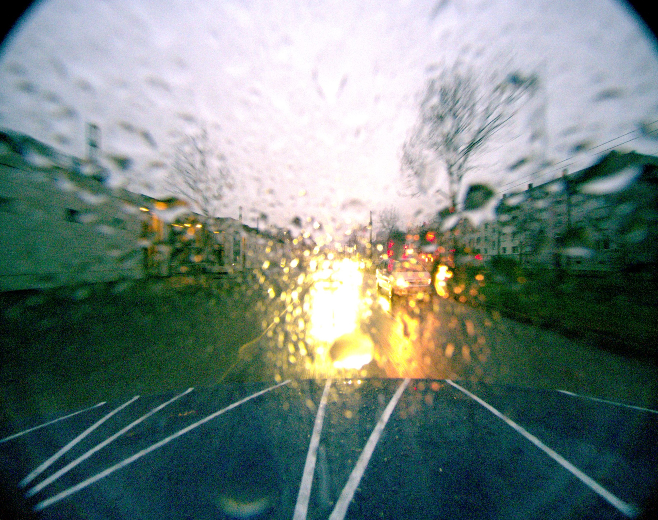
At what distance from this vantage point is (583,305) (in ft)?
23.3

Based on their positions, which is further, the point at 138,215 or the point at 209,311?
the point at 138,215

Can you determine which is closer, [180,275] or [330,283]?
[330,283]

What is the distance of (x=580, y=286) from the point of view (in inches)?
498

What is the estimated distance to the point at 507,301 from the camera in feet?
25.1

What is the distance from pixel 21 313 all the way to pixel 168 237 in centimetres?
1184

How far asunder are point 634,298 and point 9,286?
23.9 meters

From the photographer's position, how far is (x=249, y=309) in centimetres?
792

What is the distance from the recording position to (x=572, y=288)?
37.9 feet

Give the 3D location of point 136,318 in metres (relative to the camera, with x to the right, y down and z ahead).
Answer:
(-5.29, 1.54, 6.32)

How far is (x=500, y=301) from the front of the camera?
7.75 m

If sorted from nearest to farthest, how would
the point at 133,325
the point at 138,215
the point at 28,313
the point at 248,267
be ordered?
1. the point at 133,325
2. the point at 28,313
3. the point at 138,215
4. the point at 248,267

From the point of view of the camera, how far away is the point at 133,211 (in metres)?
14.3

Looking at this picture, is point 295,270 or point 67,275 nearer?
point 67,275

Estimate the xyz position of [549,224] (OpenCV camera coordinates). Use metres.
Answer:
(38.14, -6.67, 40.20)

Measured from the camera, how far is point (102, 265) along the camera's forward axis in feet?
40.8

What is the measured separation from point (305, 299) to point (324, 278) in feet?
16.8

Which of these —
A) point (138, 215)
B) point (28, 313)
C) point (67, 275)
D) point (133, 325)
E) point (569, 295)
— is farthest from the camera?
point (138, 215)

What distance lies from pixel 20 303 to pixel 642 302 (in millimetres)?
21131

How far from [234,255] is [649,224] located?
172 ft

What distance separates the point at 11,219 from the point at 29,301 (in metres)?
3.57

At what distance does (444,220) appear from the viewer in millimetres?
36391

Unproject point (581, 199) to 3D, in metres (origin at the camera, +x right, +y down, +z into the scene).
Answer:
(38.11, -9.58, 35.09)
